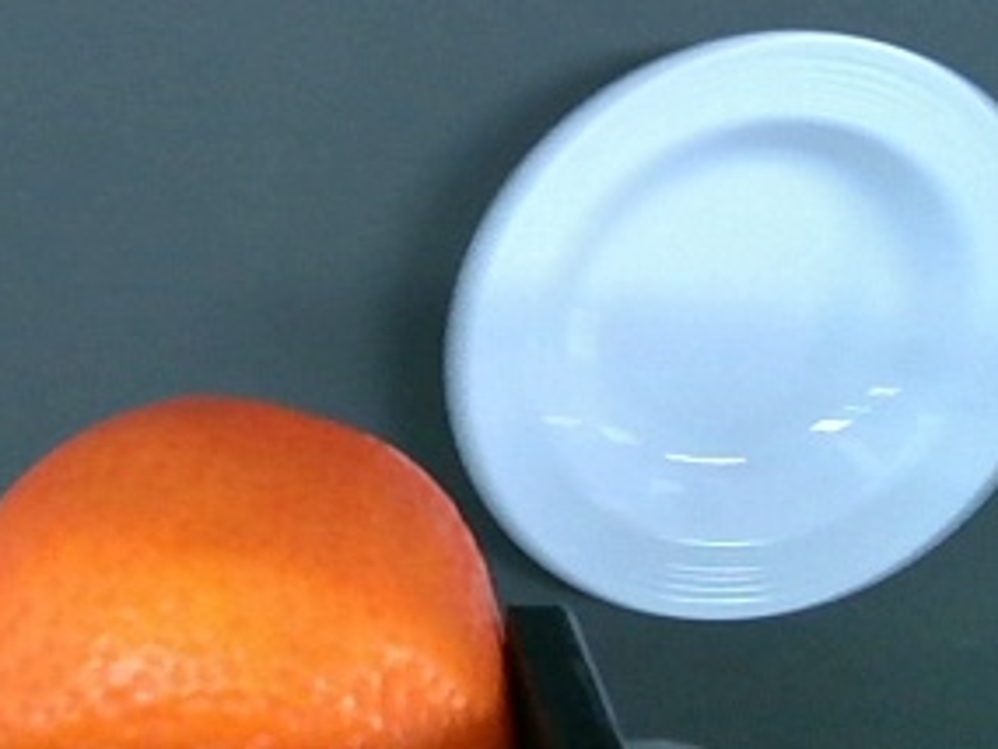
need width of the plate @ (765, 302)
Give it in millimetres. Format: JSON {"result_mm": 221}
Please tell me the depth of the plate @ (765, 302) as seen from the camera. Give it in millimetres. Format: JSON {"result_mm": 501}
